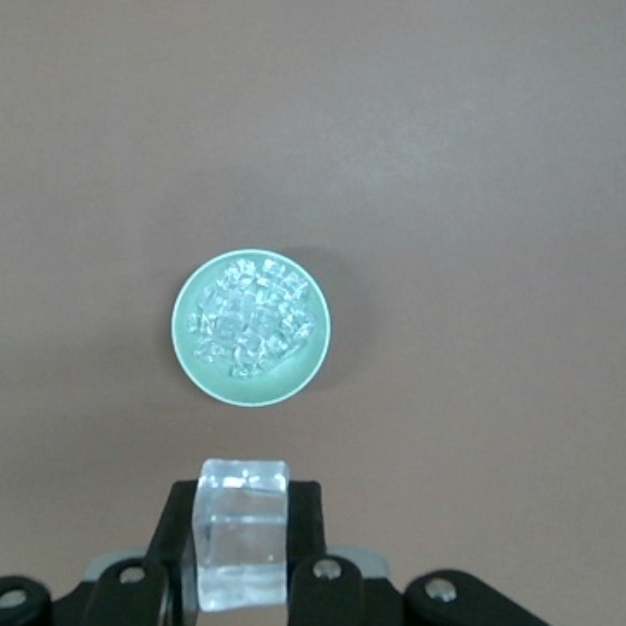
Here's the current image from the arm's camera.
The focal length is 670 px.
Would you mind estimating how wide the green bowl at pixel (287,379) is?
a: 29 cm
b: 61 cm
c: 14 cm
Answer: c
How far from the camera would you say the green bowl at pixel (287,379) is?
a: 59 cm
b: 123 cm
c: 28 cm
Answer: a
